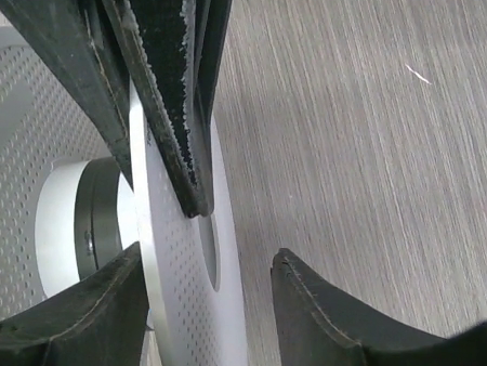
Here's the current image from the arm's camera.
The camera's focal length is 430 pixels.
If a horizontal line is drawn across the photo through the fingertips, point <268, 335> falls below it.
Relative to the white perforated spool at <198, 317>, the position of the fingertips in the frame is higher.
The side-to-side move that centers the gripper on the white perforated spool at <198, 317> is 0.3 centimeters left.
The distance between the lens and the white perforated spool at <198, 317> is 13.0 centimeters.
